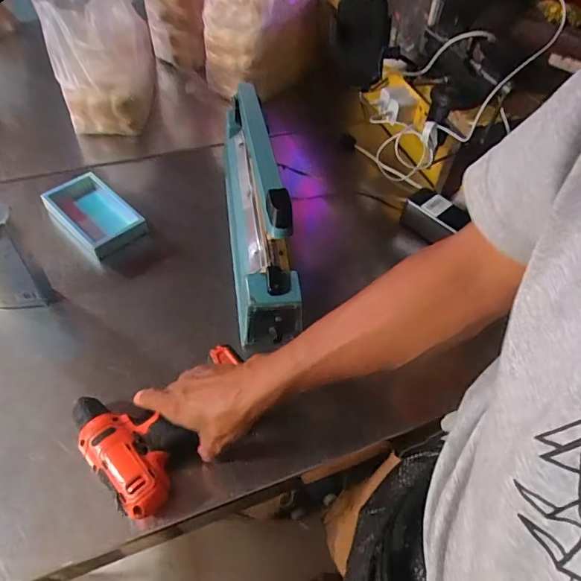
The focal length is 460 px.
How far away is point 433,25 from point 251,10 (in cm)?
34.3

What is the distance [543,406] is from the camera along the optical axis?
0.22 meters

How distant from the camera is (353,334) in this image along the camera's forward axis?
0.38m

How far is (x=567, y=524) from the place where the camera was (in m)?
0.20

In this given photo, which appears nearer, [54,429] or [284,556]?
[54,429]

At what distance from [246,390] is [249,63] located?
703 millimetres

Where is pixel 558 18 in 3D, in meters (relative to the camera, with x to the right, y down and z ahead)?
(0.369, -0.374, 0.632)

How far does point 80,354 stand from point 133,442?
0.563 feet

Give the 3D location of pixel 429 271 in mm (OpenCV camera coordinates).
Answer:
(106, -14, 350)

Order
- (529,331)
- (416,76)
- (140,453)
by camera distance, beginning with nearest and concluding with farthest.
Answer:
(529,331), (140,453), (416,76)

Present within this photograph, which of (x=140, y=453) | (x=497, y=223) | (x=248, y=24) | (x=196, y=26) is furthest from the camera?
(x=196, y=26)

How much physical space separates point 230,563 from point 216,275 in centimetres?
71.4

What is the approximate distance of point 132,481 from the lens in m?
0.45

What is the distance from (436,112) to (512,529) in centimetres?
55.9

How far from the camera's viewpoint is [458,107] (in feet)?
2.05

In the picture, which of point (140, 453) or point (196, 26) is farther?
point (196, 26)

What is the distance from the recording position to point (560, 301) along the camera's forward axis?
22.5cm

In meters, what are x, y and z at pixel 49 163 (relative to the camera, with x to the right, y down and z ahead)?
(-0.431, -0.227, 0.820)

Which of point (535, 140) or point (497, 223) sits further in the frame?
point (497, 223)

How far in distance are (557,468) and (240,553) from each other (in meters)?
1.01

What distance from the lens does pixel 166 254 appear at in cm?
71.3

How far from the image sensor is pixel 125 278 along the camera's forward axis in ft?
2.19

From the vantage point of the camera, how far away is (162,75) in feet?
3.61
